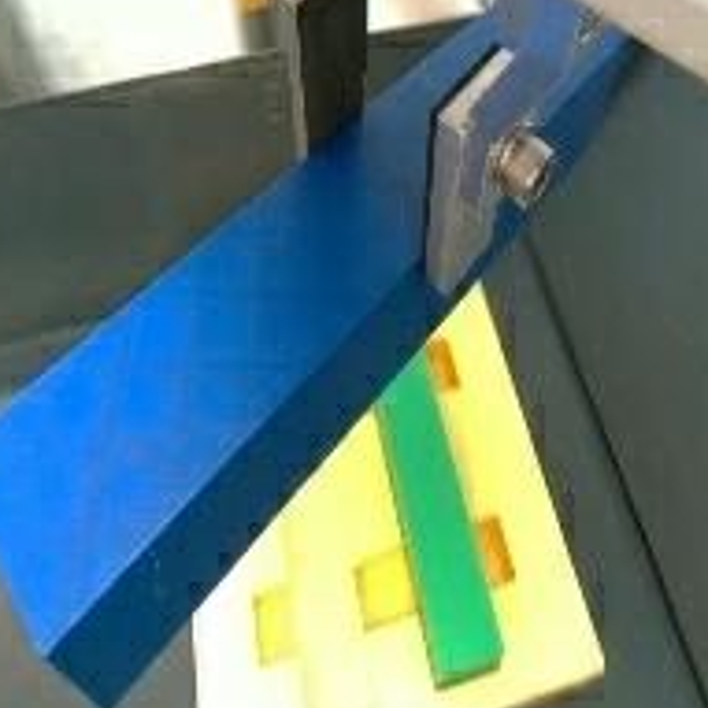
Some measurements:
the spot at [146, 357] depth (from camera)	0.129 metres.
camera depth of the spot at [150, 183]	0.429 metres.
distance from camera to the spot at [235, 543]	0.133 metres.
real distance the spot at [109, 276] to the spot at [235, 543]	0.388 metres.
